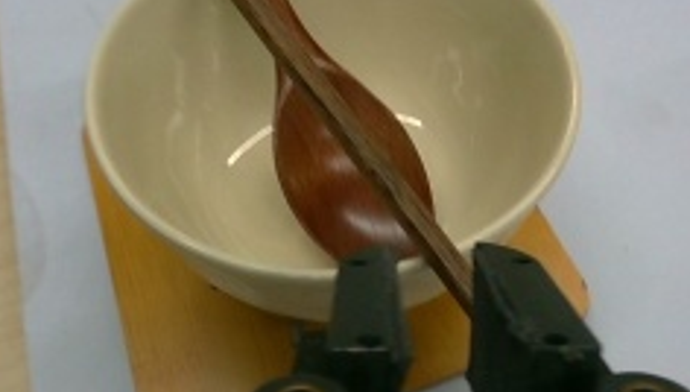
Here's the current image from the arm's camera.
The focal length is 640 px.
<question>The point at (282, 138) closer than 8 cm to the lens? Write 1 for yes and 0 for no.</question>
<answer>0</answer>
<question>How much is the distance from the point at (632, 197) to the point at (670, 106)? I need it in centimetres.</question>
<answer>Roughly 4.9 cm in a straight line.</answer>
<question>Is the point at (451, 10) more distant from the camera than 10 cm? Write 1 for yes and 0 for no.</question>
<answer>1</answer>
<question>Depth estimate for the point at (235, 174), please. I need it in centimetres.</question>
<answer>Approximately 20.6 cm.</answer>
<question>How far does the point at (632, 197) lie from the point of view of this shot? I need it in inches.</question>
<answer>Approximately 8.6 in.</answer>
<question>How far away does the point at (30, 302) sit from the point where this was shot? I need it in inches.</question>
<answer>Looks like 7.9 in.</answer>
